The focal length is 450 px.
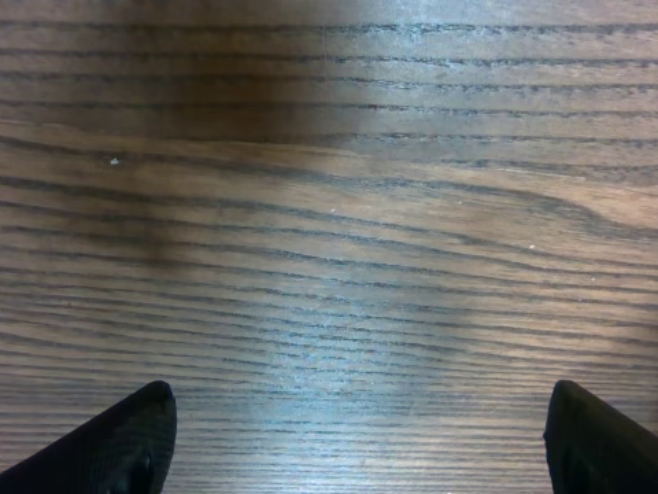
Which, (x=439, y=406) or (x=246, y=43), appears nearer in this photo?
(x=246, y=43)

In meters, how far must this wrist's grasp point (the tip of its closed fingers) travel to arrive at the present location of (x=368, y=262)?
0.040

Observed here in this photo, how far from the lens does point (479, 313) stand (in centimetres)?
12.8

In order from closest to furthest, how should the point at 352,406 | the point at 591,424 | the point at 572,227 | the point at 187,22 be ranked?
the point at 591,424 → the point at 187,22 → the point at 572,227 → the point at 352,406

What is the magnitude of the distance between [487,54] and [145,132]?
81 millimetres

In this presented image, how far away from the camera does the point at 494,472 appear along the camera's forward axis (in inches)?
6.07

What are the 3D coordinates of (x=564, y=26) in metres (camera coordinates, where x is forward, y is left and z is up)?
(0.100, -0.054, 0.051)

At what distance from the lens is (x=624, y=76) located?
104mm

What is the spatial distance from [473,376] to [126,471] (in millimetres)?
99

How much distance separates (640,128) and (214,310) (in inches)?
4.80

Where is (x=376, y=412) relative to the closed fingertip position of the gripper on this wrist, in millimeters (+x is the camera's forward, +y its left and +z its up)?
(45, -11, -19)

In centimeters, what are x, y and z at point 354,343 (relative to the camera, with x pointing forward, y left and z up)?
(13.0, -0.8, -2.8)

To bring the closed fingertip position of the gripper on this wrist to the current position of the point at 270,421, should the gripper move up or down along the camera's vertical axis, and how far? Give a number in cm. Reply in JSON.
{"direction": "down", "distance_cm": 2.1}

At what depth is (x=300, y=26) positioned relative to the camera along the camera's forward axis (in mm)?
98

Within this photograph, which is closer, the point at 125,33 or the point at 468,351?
the point at 125,33

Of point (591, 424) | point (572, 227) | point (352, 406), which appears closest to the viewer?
point (591, 424)

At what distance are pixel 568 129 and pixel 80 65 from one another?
0.115 m

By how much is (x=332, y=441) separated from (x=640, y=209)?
4.54 inches

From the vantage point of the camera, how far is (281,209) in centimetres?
11.4

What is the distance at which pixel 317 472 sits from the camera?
0.490 ft

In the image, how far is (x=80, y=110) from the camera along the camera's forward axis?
103mm

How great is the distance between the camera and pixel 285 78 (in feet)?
0.335

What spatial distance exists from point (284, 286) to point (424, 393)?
0.057 m

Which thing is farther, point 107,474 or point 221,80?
point 221,80

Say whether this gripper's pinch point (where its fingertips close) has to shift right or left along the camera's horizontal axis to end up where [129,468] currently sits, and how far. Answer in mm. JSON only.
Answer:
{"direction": "left", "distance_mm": 39}

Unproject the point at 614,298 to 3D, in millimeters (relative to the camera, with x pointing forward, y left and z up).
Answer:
(128, -86, -15)

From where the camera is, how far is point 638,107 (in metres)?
0.107
